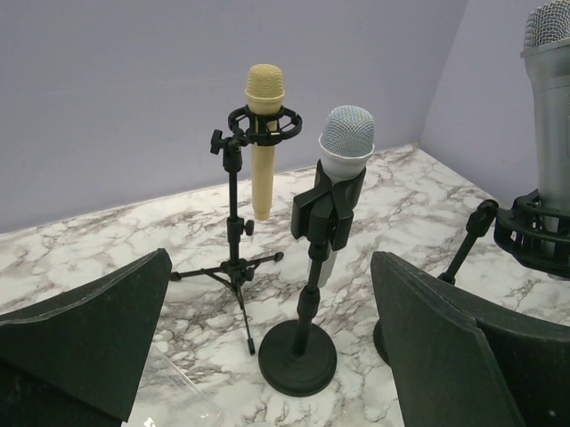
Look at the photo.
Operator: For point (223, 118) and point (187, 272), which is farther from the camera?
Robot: point (223, 118)
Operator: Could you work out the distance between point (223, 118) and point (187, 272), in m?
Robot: roughly 0.332 m
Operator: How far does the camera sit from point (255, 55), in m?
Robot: roughly 0.669 m
